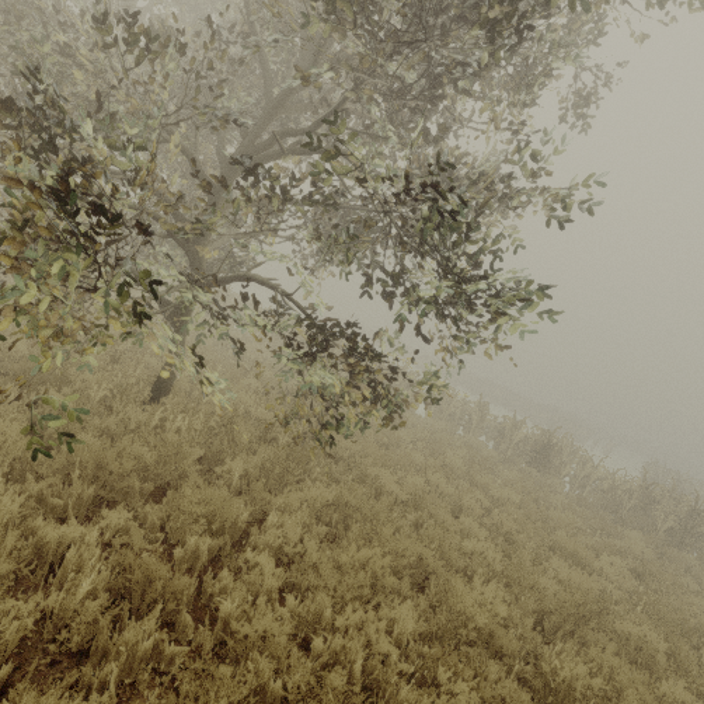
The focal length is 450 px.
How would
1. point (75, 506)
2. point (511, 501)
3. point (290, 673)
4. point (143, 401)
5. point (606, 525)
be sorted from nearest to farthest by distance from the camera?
point (290, 673) < point (75, 506) < point (143, 401) < point (511, 501) < point (606, 525)

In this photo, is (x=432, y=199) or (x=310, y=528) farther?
(x=310, y=528)

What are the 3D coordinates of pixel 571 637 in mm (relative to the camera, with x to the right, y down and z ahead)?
(2869, 3750, 6482)

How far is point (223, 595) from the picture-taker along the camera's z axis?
4.17 meters

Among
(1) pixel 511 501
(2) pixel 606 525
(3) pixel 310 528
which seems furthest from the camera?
(2) pixel 606 525

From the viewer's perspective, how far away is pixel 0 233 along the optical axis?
9.54 feet

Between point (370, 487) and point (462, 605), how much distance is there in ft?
10.5

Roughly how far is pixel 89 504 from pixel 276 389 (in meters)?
7.69

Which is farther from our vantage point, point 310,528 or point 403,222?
point 310,528

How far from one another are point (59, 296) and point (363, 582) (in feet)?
12.9

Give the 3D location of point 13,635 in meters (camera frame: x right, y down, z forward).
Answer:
(-2.23, 1.86, 2.92)

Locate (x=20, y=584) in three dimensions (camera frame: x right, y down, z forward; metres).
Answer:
(-2.74, 1.90, 3.63)

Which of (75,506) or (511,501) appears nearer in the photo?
(75,506)

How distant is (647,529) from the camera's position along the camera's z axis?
14520 millimetres

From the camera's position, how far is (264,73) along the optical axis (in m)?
7.08

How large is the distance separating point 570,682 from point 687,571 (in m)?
9.71

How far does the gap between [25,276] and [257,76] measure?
7.34 m

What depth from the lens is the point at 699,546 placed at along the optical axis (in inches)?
538

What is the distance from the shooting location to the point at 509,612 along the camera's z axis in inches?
240

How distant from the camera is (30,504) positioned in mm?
4090

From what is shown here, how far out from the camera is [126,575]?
3565mm
